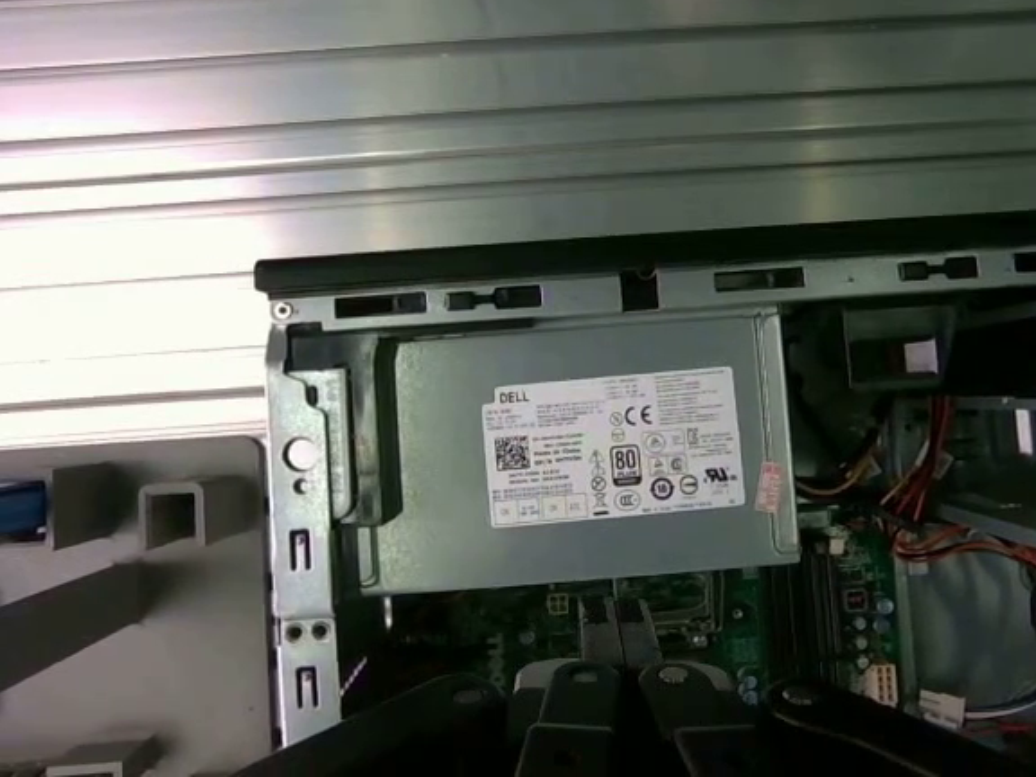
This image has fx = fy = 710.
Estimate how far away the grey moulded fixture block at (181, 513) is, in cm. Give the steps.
Actual size ≈ 5.0 cm
Endpoints: (140, 516), (249, 509)
Apparent size = √((249 − 140)² + (516 − 509)²) = 109 px
Distance = focal length × actual size / apparent size = 710 × 5.0 / 109 = 32.6 cm
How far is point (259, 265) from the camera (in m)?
0.203
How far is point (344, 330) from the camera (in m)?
0.208
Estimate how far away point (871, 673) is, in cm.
34.4
